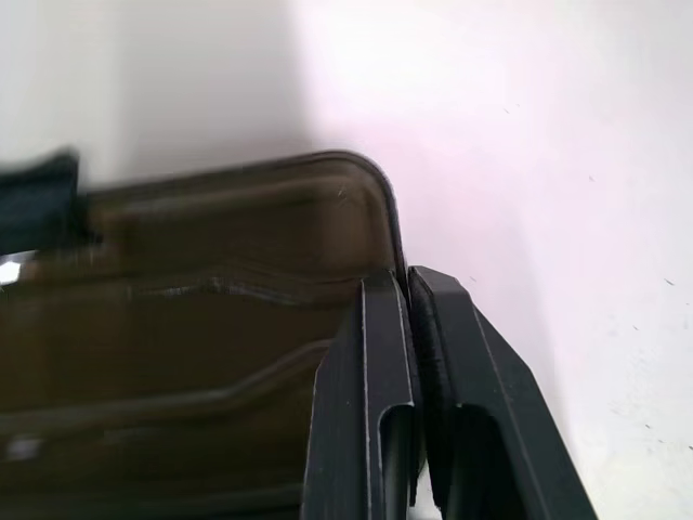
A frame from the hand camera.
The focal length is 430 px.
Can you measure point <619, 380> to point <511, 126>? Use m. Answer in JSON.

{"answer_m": 0.071}

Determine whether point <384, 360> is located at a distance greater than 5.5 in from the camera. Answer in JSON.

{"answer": false}

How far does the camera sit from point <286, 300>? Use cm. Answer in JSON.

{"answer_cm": 10.2}

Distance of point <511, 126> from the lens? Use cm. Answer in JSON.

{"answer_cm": 11.7}

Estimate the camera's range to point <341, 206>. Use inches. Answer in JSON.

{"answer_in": 4.2}

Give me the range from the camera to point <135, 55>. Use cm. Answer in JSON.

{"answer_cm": 13.1}

